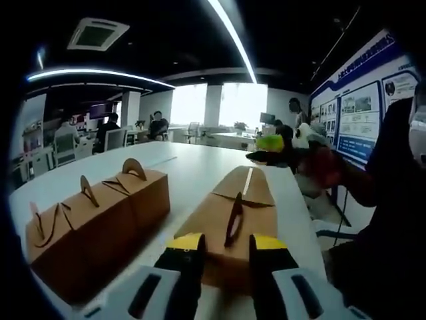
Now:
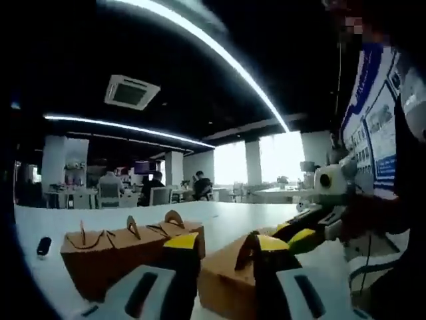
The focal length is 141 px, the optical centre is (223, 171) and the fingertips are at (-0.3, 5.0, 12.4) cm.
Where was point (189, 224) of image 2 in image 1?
[150, 173]
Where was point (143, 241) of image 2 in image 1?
[102, 209]
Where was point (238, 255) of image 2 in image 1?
[227, 232]
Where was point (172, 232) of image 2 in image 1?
[133, 187]
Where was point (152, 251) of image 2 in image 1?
[115, 218]
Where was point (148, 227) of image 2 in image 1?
[105, 183]
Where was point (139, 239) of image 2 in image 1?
[97, 205]
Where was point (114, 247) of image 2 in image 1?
[72, 228]
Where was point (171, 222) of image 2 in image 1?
[130, 172]
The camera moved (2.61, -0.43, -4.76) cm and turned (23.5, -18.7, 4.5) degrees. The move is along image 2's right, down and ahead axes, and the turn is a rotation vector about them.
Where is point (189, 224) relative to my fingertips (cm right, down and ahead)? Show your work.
Match in image 1: (150, 173)
Lens distortion: too large to triangulate
Depth ≈ 28.9 cm
Right of the camera ≈ -7.6 cm
Down from the camera ≈ 11.7 cm
Offset = (right, down, depth) − fingertips = (-7.6, 11.7, 28.9) − (-0.3, 5.0, 12.4) = (-7.3, 6.7, 16.5) cm
Between the fingers? no
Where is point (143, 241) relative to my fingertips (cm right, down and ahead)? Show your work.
Match in image 1: (102, 209)
Lens distortion: too large to triangulate
Depth ≈ 17.5 cm
Right of the camera ≈ -12.6 cm
Down from the camera ≈ 11.0 cm
Offset = (right, down, depth) − fingertips = (-12.6, 11.0, 17.5) − (-0.3, 5.0, 12.4) = (-12.3, 6.0, 5.1) cm
Between the fingers? no
